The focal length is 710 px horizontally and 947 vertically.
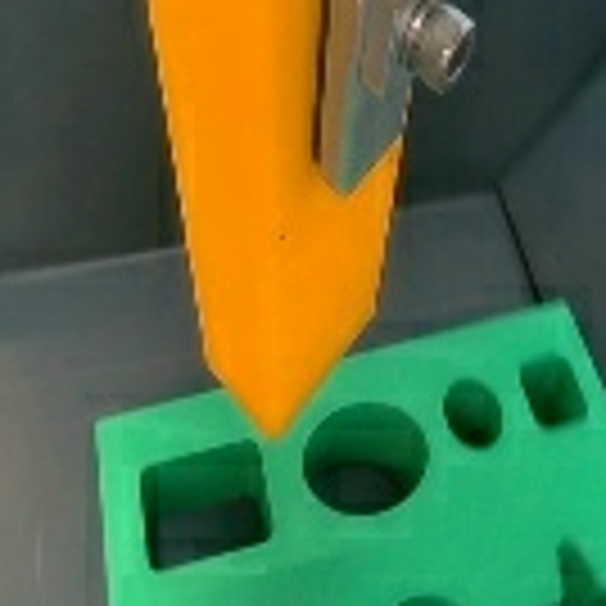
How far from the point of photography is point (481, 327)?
13.66 inches

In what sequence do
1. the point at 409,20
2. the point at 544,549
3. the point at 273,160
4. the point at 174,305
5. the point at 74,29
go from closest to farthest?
the point at 409,20, the point at 273,160, the point at 544,549, the point at 74,29, the point at 174,305

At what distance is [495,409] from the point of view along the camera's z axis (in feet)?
1.103

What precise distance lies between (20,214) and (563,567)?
296 mm

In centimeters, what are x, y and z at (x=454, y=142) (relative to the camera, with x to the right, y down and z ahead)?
(8.9, -7.2, 41.8)

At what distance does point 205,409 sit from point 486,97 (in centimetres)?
21.2

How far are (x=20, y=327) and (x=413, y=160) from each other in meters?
0.235

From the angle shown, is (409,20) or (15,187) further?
(15,187)

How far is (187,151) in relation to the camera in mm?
158

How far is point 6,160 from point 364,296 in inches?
8.99

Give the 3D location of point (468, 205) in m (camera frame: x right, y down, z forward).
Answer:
(0.101, -0.046, 0.440)

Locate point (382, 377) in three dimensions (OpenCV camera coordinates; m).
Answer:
(0.036, 0.025, 0.332)

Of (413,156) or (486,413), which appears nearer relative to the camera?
(486,413)

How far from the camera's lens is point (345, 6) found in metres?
0.120

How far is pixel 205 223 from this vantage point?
173 millimetres

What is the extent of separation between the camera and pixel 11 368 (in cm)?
37.0

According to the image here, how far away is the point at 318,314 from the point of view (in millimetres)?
200

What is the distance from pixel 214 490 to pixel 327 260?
0.569ft

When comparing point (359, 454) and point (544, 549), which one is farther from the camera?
point (359, 454)

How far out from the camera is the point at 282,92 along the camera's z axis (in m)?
0.131

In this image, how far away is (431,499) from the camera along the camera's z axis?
31.1cm

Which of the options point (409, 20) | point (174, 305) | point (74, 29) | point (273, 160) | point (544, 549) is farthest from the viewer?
point (174, 305)

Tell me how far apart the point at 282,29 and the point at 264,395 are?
10.7 cm
